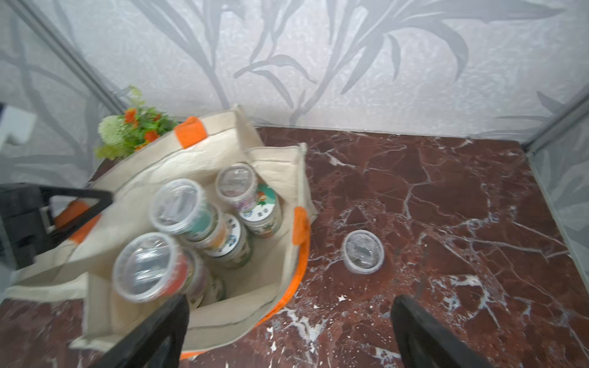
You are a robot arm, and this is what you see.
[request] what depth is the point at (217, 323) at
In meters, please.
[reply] Roughly 0.218 meters
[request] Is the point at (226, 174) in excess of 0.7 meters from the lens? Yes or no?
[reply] No
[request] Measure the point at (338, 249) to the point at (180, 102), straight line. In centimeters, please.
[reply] Roughly 61.0 centimeters
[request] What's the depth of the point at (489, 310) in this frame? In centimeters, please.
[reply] Roughly 35.2 centimeters
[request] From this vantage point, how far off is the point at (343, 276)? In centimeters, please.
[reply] Roughly 40.0 centimeters
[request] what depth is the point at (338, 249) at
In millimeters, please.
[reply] Roughly 426 millimeters
